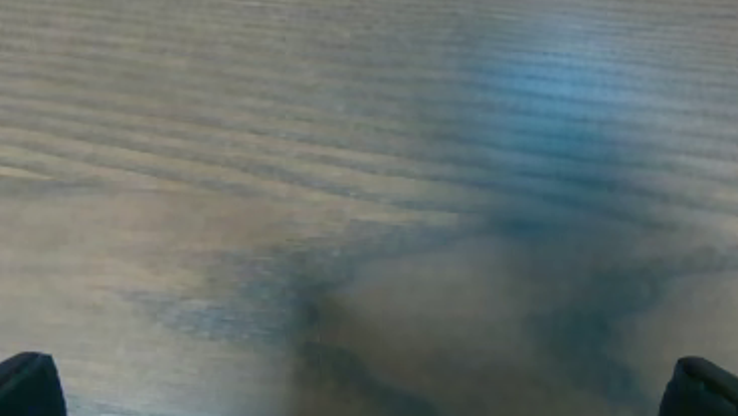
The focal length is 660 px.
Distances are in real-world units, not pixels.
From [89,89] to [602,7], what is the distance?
18.7cm

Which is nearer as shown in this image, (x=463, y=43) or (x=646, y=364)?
(x=646, y=364)

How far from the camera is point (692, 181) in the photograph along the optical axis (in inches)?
8.17

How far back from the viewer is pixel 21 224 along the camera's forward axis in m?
0.211

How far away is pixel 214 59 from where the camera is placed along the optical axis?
0.231 meters

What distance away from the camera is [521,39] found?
9.02 inches

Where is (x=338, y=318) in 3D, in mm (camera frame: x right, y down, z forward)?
(-9, 32, 196)

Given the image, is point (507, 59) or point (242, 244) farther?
point (507, 59)

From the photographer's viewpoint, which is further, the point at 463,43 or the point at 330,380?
the point at 463,43

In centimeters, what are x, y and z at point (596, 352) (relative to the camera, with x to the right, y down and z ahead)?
(6.4, 4.1, 19.0)

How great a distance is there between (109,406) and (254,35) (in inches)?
5.20

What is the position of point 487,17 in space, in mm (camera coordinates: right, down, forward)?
(43, -69, 233)

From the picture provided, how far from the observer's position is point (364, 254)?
203 mm

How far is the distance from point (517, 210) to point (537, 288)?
25mm

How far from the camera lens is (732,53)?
0.735 ft

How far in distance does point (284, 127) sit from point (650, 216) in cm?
12.0

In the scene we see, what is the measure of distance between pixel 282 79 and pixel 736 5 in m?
0.165

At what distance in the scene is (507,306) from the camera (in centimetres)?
19.6

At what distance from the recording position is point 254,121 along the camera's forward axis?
0.725ft

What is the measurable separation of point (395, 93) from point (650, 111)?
85 mm

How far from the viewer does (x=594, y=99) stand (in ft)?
0.720
